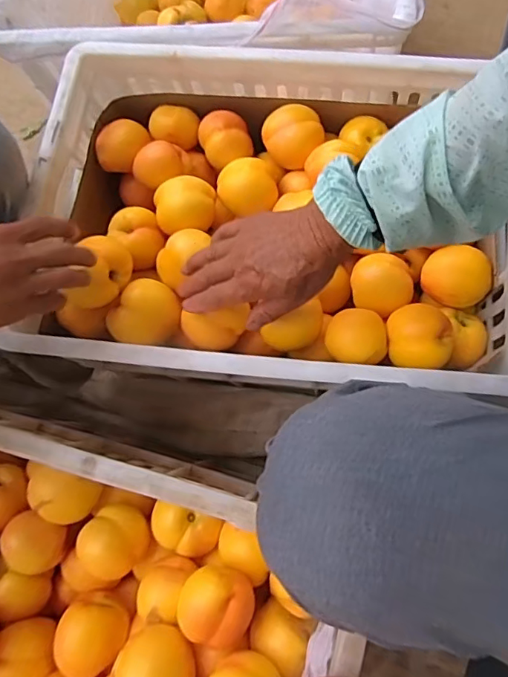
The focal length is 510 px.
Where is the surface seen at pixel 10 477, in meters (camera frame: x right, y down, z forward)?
(-0.249, 0.137, 0.587)

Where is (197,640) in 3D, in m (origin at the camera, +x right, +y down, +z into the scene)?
(-0.042, 0.241, 0.465)

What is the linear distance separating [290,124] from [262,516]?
1.413 feet

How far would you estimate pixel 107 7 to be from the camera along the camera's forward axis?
31.01 inches

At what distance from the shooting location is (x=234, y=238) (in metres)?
0.464

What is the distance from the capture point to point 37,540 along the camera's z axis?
55.5 cm

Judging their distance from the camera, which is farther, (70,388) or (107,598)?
(70,388)

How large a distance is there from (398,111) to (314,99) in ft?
0.335

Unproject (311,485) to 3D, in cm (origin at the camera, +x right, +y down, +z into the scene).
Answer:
(3.0, 7.1, 26.7)

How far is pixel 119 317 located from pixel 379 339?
26.0cm

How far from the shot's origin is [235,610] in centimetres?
45.5

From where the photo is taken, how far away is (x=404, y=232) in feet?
1.230

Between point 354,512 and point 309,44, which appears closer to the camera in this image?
point 354,512

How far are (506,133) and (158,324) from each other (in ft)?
1.197

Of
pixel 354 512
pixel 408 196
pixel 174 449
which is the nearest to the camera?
pixel 354 512

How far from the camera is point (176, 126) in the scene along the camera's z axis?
603 millimetres

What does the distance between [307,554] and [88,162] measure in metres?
0.505

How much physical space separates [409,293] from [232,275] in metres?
0.209

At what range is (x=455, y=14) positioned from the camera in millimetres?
849

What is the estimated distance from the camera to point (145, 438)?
741mm

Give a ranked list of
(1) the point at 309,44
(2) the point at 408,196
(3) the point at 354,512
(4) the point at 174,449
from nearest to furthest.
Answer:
(3) the point at 354,512 < (2) the point at 408,196 < (1) the point at 309,44 < (4) the point at 174,449

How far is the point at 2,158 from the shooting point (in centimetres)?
47.3

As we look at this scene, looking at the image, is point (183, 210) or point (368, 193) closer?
point (368, 193)
